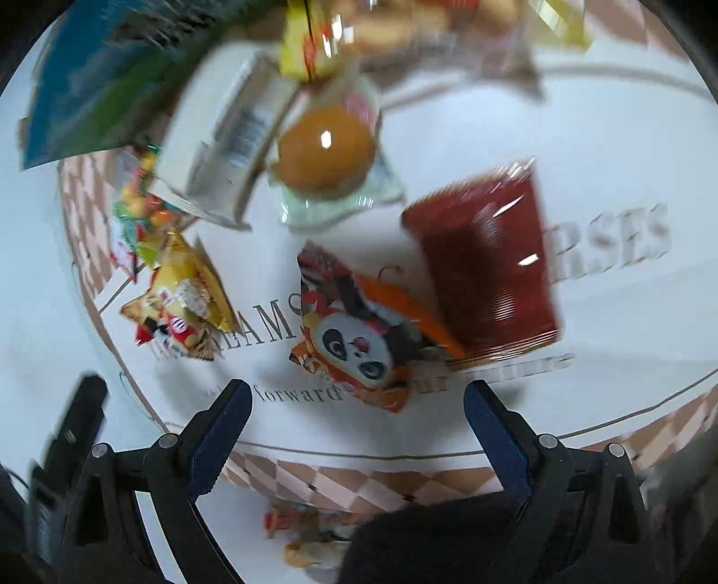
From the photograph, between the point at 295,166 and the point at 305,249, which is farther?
the point at 305,249

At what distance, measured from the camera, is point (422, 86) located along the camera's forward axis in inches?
4.03

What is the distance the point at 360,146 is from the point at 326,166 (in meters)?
0.017

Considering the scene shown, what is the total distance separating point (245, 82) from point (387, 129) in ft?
0.248

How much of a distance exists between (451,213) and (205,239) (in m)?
0.169

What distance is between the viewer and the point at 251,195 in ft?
0.507

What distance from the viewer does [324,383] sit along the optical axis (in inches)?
7.89

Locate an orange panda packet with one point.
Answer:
(359, 332)

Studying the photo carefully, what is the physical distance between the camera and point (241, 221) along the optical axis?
165mm

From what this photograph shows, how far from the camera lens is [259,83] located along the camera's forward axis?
0.097 m

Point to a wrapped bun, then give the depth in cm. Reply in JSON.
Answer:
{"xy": [325, 152], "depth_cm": 10.6}

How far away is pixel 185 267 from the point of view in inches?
6.00

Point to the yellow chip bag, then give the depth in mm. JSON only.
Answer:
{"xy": [186, 292], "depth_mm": 154}

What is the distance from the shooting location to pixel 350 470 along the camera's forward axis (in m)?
0.245

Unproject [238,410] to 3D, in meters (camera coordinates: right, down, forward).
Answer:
(-0.045, 0.040, 0.092)

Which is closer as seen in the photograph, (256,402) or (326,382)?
(326,382)

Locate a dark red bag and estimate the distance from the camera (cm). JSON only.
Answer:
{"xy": [488, 256], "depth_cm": 12.8}

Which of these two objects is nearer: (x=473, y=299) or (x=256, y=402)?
(x=473, y=299)

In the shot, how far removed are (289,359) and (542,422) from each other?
0.651ft

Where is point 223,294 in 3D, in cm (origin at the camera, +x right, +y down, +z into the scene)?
(-9.5, -0.8, 18.0)

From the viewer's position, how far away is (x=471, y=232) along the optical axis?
12.6 centimetres
